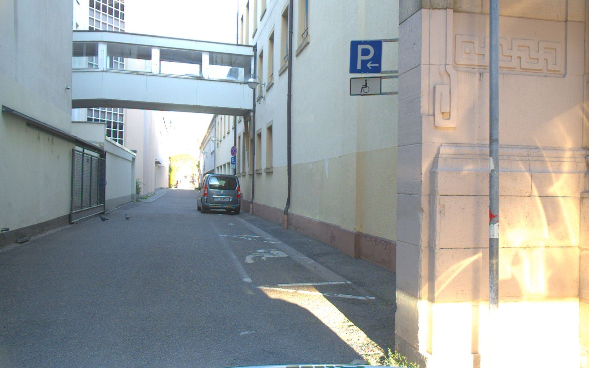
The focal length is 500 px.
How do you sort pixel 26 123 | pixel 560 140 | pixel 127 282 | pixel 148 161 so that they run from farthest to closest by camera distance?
pixel 148 161 → pixel 26 123 → pixel 127 282 → pixel 560 140

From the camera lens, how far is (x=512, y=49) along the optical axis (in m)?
3.60

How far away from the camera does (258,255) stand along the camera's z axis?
891 cm

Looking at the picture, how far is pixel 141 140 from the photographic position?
3747 centimetres

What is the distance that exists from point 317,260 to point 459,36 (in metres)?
5.59

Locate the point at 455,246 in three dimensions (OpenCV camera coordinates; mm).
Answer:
(1059, 421, 3368)

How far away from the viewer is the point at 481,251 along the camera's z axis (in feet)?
11.2

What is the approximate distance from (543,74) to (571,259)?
1.30m

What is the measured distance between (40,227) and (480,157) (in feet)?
32.8

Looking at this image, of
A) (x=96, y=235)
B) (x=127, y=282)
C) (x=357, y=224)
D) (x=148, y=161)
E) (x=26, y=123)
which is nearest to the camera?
(x=127, y=282)

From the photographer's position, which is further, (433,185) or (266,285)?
(266,285)

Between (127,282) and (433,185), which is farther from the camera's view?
(127,282)

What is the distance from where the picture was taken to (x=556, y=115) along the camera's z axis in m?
3.66

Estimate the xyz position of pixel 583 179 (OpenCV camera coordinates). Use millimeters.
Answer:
(2062, -13, 3601)

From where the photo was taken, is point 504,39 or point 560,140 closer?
point 504,39

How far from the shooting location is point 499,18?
3616mm

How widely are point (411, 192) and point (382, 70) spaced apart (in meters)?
2.92

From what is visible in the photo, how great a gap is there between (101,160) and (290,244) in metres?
11.2

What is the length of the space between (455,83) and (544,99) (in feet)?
2.39

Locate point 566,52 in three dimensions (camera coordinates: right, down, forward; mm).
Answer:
(2001, -914, 3709)

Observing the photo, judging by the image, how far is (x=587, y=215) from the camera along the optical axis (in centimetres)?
360

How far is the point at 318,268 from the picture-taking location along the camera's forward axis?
304 inches

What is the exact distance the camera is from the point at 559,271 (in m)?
3.55
